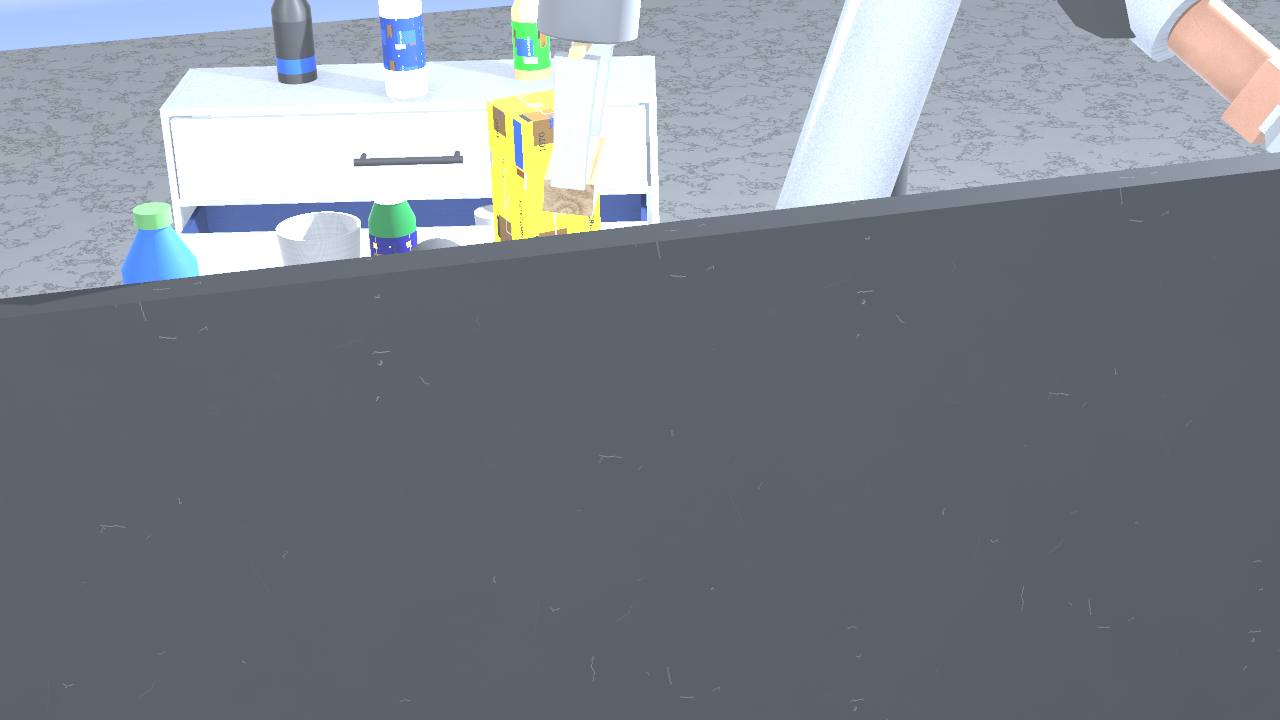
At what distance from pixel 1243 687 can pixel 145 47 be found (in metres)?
5.23

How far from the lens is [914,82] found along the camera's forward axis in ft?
3.97

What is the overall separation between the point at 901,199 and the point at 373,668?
29.3 cm

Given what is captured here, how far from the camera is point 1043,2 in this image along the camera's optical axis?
234.40 inches

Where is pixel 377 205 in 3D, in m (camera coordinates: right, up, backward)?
(-0.239, 0.141, -1.797)

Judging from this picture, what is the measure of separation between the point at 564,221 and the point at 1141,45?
55.1 cm

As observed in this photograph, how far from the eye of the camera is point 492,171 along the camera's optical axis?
5.612 feet

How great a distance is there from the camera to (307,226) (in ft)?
5.73

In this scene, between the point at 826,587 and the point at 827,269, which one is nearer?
the point at 827,269

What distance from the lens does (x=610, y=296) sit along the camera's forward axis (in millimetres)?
782

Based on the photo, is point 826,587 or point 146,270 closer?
point 826,587

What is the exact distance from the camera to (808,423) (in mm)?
828

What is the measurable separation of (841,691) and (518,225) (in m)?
0.86

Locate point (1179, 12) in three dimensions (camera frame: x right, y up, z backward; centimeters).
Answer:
(35.0, 22.6, -128.3)

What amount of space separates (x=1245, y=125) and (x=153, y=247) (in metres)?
0.85

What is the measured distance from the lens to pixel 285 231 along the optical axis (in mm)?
1729

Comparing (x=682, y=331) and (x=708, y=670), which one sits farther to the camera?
(x=708, y=670)

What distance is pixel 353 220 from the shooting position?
5.688 feet

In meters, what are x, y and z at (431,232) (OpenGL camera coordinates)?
(-0.290, 0.177, -2.748)

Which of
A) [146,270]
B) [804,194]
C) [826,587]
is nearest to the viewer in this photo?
[826,587]

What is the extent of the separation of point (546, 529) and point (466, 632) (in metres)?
0.06

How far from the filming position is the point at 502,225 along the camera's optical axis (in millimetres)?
1716

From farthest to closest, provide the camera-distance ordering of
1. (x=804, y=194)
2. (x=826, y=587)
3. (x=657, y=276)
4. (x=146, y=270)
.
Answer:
(x=146, y=270) → (x=804, y=194) → (x=826, y=587) → (x=657, y=276)
